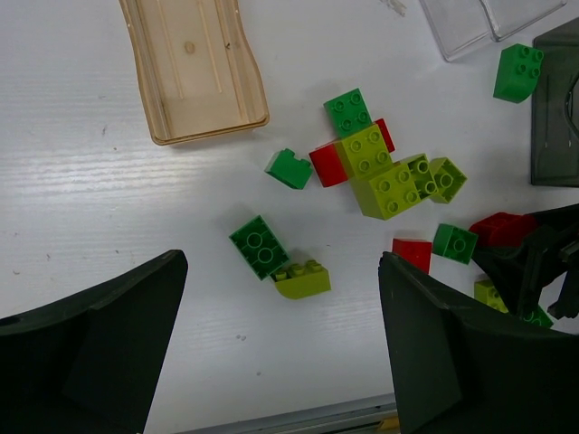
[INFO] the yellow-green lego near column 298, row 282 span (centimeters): 4.6
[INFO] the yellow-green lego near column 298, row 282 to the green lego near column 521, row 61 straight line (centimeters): 30.3
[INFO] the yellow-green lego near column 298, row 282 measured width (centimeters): 2.9
